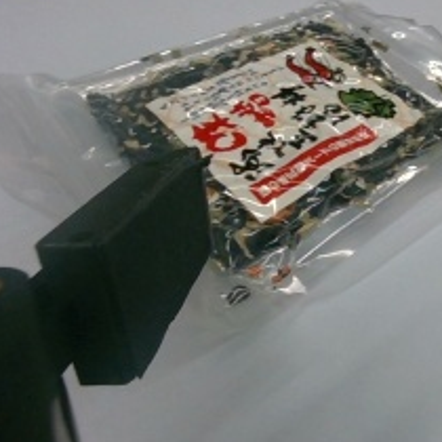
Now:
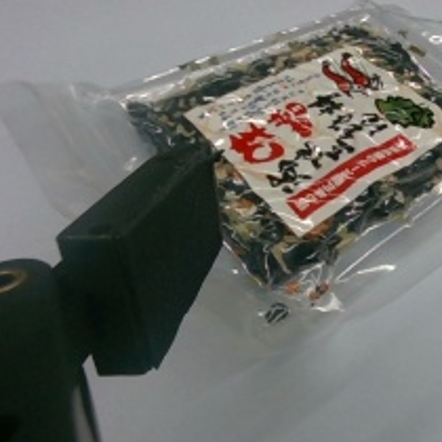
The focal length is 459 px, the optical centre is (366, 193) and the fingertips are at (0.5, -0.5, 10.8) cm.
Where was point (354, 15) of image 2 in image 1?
[318, 12]
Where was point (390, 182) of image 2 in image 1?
[352, 169]
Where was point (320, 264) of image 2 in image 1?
[283, 248]
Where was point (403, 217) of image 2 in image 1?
[364, 203]
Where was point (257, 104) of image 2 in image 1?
[220, 95]
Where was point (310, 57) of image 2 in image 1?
[274, 51]
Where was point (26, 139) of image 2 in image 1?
out of view
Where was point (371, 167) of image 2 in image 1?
[333, 154]
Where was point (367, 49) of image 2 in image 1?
[330, 44]
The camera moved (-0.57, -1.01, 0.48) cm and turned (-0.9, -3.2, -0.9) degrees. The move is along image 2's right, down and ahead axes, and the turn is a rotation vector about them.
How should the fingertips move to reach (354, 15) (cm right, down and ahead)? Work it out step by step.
Match in image 1: (318, 12)
Lens distortion: small
Corrected for the turn = (318, 12) rotated by (0.9, 3.2, 0.9) degrees = (346, 4)
Shift in y = 4 − 15 = -11 px
Pixels from centre = 4 − 193 = -189 px
Depth = (focal length × move down − pixels from centre × move ahead) ÷ shift = (459 × (-1.01) − (-189) × 0.48) ÷ (-11) = (-463.59 − (-90.72)) ÷ (-11) = -372.87 ÷ (-11) = 33.9 cm
Right of the camera = (x − centre x) × depth ÷ focal length = (354 − 366) × 33.9 ÷ 459 = -0.9 cm
Down from the camera = (y − centre y) × depth ÷ focal length = (15 − 193) × 33.9 ÷ 459 = -13.1 cm
Offset = (right, down, depth) − fingertips = (-0.9, -13.1, 33.9) − (0.5, -0.5, 10.8) = (-1.4, -12.6, 23.1) cm
Between the fingers? no
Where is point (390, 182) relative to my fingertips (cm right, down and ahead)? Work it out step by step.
Match in image 1: (352, 169)
Lens distortion: small
Corrected for the turn = (352, 169) rotated by (0.9, 3.2, 0.9) degrees = (378, 162)
Shift in y = 162 − 182 = -20 px
Pixels from centre = 162 − 193 = -31 px
Depth = (focal length × move down − pixels from centre × move ahead) ÷ shift = (459 × (-1.01) − (-31) × 0.48) ÷ (-20) = (-463.59 − (-14.88)) ÷ (-20) = -448.71 ÷ (-20) = 22.4 cm
Right of the camera = (x − centre x) × depth ÷ focal length = (390 − 366) × 22.4 ÷ 459 = 1.2 cm
Down from the camera = (y − centre y) × depth ÷ focal length = (182 − 193) × 22.4 ÷ 459 = -0.5 cm
Offset = (right, down, depth) − fingertips = (1.2, -0.5, 22.4) − (0.5, -0.5, 10.8) = (0.7, 0.0, 11.6) cm
Between the fingers? no
